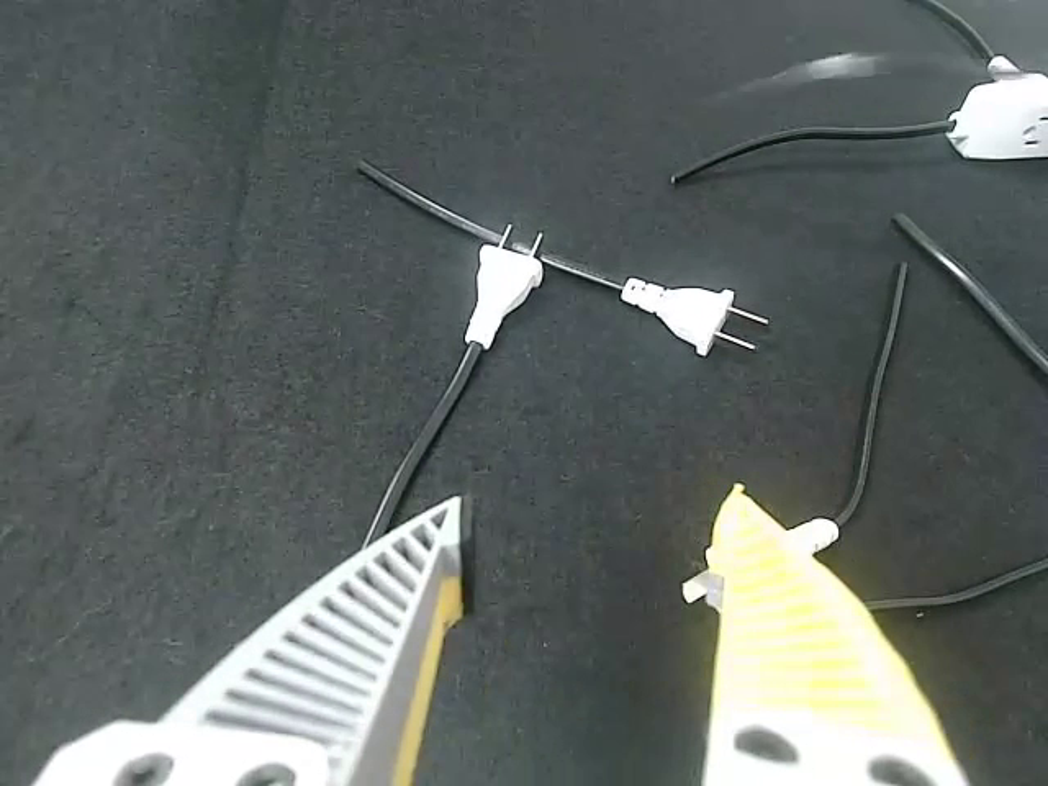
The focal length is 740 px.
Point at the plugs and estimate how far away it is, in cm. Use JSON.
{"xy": [500, 284], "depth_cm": 27.2}
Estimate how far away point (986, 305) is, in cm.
28.4
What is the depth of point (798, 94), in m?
0.353
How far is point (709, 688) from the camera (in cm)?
20.9
